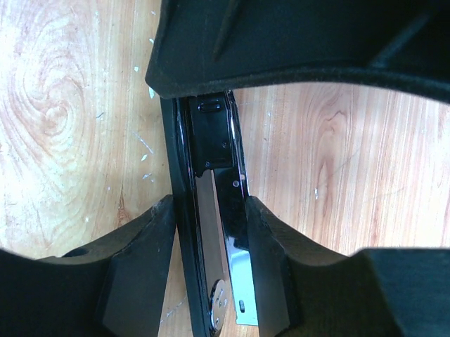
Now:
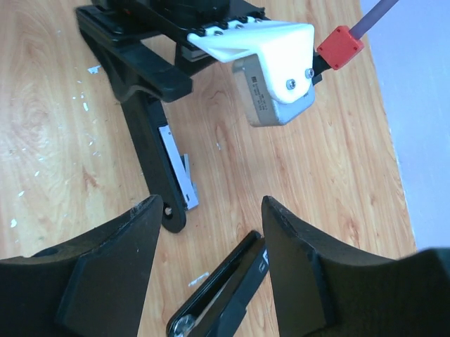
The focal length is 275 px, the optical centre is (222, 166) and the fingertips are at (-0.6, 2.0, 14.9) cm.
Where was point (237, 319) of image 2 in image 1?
out of view
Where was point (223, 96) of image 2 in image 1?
[343, 120]
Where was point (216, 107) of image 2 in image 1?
[330, 134]
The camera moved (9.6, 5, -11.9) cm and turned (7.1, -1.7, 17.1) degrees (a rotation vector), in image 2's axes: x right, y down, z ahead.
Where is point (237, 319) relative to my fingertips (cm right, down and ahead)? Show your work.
In image 1: out of view, so can't triangulate
Estimated depth ≈ 26.1 cm
Right of the camera ≈ 1.4 cm
Down from the camera ≈ 14.7 cm
From the fingertips = (right, down, depth) − fingertips = (1.4, 14.7, 26.1) − (-0.6, 2.0, 14.9) = (2.0, 12.7, 11.2) cm
Between the fingers? no
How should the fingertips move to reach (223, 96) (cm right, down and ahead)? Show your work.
In image 1: (343, 120)
Lens distortion: small
Without the rotation = (343, 120) rotated by (-7.1, 1.7, -17.1) degrees = (336, 119)
Shift in x = 336 − 223 = 113 px
Pixels from centre = 336 − 222 = 114 px
Depth = (focal length × move right − pixels from centre × move ahead) ÷ shift = (275 × 9.6 − 114 × (-11.9)) ÷ 113 = (2640 − (-1356.6)) ÷ 113 = 3996.6 ÷ 113 = 35.4 cm
Right of the camera ≈ 0.0 cm
Down from the camera ≈ -9.1 cm
From the fingertips = (right, down, depth) − fingertips = (0.0, -9.1, 35.4) − (-0.6, 2.0, 14.9) = (0.6, -11.1, 20.5) cm
Between the fingers? no
